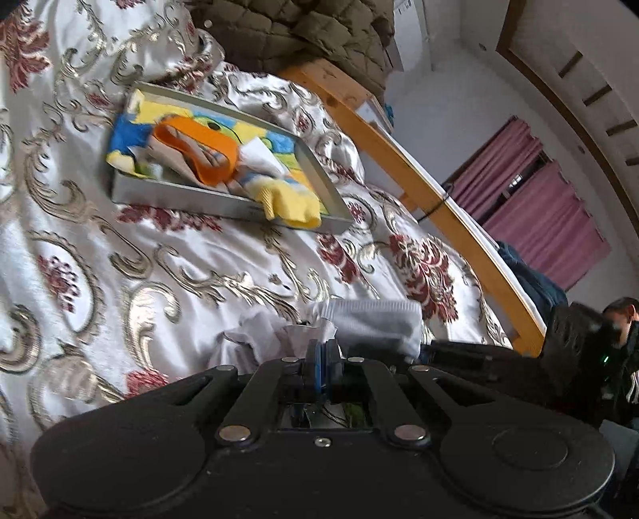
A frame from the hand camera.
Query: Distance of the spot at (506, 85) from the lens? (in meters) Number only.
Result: 2.164
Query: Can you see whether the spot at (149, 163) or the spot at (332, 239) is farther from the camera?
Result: spot at (332, 239)
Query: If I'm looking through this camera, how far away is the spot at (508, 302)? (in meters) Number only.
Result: 0.597
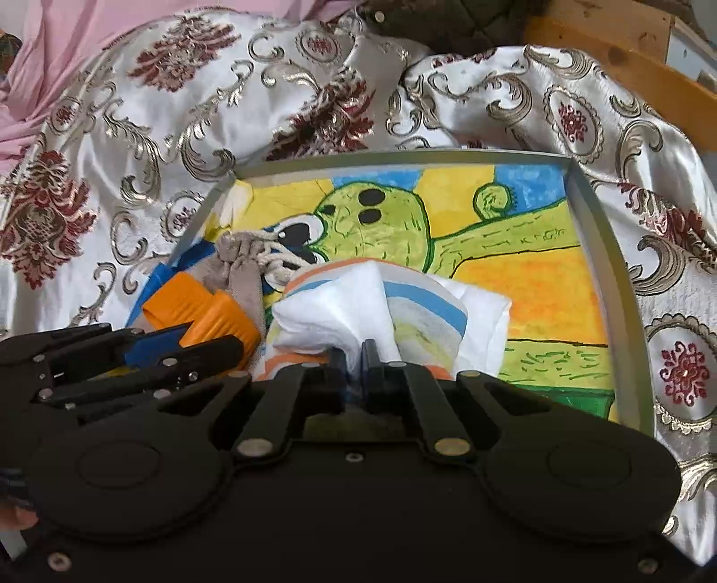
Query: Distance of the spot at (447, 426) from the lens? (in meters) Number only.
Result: 0.065
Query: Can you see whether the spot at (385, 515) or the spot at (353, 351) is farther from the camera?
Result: spot at (353, 351)
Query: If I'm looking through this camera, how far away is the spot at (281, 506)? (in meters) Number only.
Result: 0.044
